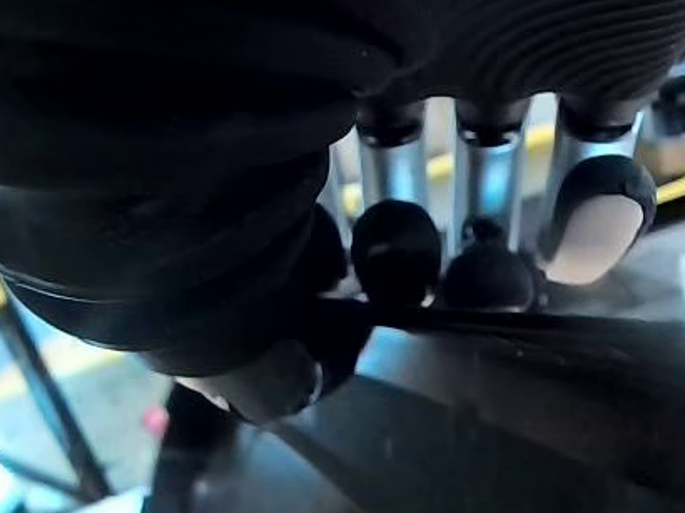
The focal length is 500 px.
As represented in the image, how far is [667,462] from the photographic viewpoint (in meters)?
0.065

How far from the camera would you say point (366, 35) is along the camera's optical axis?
0.064 metres

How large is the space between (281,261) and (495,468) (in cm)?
5.6

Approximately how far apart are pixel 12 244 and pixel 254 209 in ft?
0.093

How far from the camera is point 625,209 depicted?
3.86 inches

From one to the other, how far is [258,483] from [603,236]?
0.133 meters

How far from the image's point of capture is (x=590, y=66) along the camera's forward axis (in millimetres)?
77

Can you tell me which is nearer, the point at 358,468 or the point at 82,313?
the point at 82,313

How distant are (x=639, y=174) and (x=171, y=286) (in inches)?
3.54

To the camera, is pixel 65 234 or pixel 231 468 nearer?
pixel 65 234

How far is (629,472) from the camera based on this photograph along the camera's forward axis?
0.231 feet

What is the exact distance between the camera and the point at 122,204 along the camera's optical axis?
64 millimetres

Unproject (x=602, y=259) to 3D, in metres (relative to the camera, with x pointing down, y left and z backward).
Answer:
(0.001, -0.058, -0.107)

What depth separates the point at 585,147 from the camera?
0.100m

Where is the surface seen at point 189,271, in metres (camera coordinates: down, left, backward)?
(0.002, 0.021, -0.073)

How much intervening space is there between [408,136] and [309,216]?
3.8 centimetres

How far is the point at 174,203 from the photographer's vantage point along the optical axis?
2.57 inches

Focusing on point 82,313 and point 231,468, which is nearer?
point 82,313

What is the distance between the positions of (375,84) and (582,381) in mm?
56

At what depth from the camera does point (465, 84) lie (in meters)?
0.085

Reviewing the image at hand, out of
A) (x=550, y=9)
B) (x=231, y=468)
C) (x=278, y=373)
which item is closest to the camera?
(x=550, y=9)

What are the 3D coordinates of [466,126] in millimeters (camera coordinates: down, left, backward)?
(-28, -27, -108)

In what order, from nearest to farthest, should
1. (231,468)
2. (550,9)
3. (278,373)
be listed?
(550,9) < (278,373) < (231,468)
